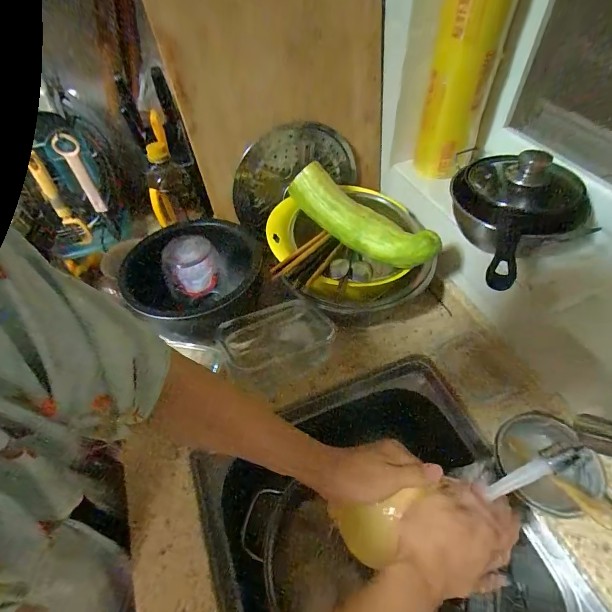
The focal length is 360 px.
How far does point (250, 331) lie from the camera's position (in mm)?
603

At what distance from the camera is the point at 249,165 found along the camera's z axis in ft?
2.315

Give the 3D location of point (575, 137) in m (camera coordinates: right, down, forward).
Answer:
(0.461, -0.288, 0.620)

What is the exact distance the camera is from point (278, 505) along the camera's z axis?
1.602 feet

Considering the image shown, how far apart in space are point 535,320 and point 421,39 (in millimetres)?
556

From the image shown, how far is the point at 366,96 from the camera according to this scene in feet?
2.172

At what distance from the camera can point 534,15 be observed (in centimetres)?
49.7

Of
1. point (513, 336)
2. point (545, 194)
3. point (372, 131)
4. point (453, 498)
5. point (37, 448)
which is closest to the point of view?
point (37, 448)

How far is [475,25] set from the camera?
1.759 feet

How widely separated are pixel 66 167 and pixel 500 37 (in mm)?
754

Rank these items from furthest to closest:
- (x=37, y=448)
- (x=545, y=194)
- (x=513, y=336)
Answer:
1. (x=513, y=336)
2. (x=545, y=194)
3. (x=37, y=448)

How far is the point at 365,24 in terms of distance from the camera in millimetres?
467

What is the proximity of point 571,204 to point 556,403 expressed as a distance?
266 mm

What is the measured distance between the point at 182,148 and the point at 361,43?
38.6cm

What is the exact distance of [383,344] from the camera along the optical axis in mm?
629

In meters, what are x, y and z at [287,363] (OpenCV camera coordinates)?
(-0.030, 0.096, 0.604)

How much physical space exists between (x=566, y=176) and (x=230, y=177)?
567 mm

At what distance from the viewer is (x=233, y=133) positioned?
2.230 ft

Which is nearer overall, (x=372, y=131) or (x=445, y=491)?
(x=445, y=491)

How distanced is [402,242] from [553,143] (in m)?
0.361

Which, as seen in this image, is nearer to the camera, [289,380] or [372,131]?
[289,380]

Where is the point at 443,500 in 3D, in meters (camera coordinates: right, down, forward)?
(0.128, 0.181, 0.337)
